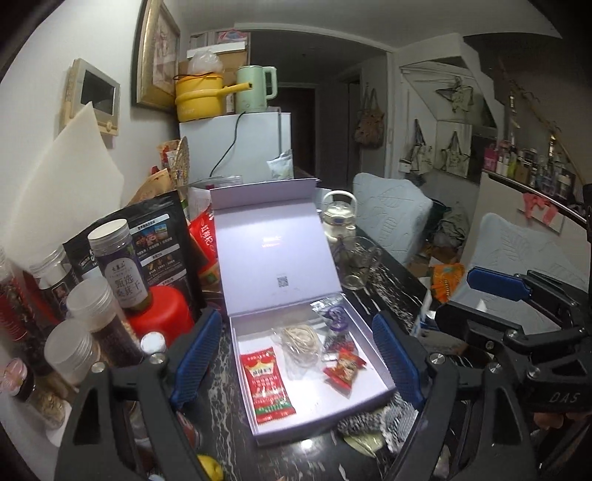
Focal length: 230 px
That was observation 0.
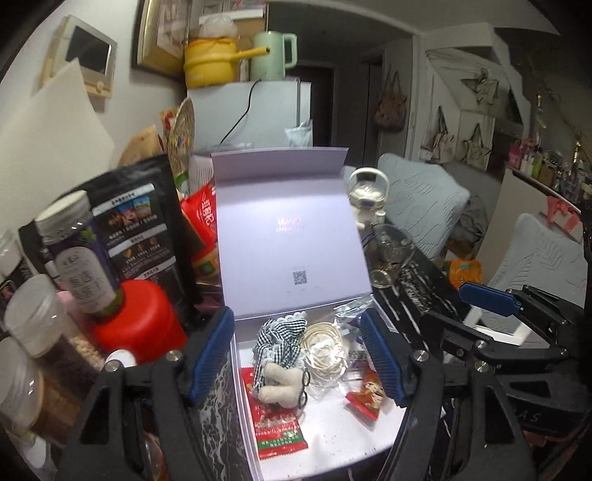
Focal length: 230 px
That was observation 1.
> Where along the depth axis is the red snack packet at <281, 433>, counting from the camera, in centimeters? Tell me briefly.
20.2 cm, roughly.
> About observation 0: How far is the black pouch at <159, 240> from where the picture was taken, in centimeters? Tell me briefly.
32.5 cm, roughly.
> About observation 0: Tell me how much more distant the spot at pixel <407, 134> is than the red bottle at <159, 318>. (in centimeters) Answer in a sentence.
I'd say 147.3 cm.
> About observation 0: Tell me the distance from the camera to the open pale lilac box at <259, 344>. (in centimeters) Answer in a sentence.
It's 38.9 cm away.
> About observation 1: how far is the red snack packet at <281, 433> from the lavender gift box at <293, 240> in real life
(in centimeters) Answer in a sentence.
My estimate is 26.9 cm.
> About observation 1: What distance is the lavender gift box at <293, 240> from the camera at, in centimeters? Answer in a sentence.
I'd estimate 34.3 cm.
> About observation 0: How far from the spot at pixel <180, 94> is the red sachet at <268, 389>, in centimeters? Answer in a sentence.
My estimate is 108.3 cm.
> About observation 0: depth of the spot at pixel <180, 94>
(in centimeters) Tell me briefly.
72.2 cm, roughly.
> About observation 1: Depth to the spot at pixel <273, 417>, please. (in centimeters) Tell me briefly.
About 21.9 cm.
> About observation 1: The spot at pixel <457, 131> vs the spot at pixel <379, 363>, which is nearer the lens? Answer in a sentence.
The spot at pixel <379, 363> is nearer.
